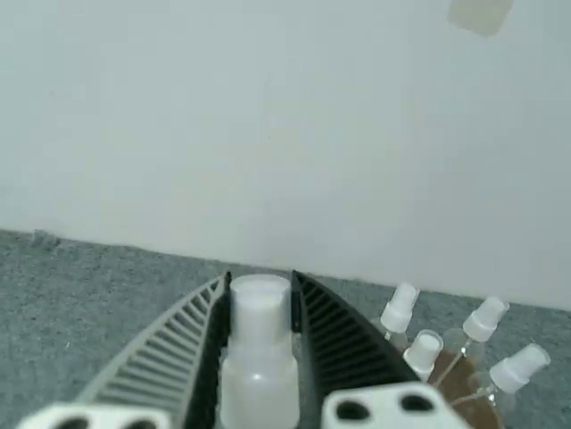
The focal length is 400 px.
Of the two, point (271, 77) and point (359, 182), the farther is point (359, 182).
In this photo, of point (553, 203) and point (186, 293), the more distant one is point (553, 203).
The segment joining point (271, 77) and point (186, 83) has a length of 8 cm.
